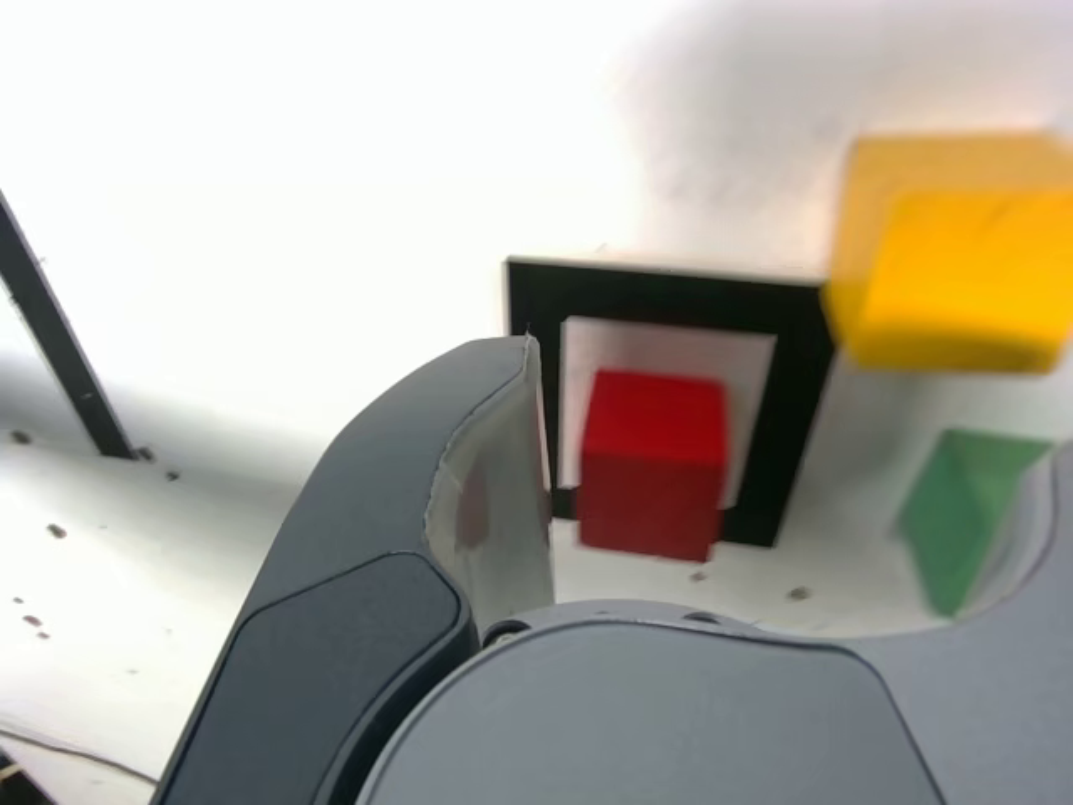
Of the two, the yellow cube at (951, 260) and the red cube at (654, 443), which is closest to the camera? the yellow cube
